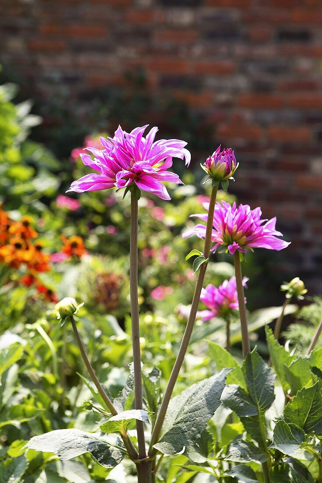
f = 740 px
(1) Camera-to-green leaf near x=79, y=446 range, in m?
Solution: It's 0.825 meters away.
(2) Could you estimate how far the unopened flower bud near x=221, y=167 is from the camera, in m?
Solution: 0.804 meters from the camera.
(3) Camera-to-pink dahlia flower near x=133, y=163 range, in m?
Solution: I'd say 0.812 meters.
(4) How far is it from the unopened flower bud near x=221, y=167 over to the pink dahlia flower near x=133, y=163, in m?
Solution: Around 0.097 meters, point to point.
